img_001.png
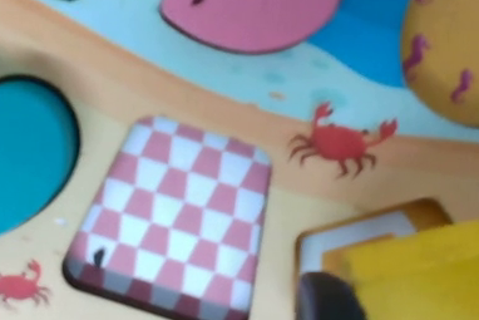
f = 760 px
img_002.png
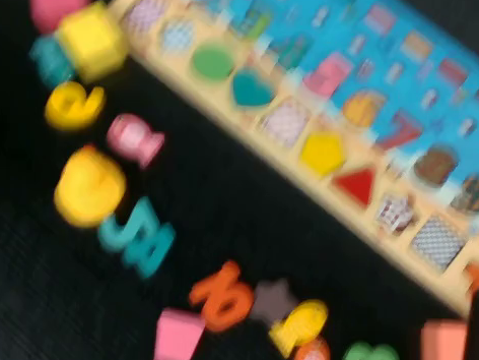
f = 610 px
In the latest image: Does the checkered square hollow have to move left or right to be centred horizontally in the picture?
left
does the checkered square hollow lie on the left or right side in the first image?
left
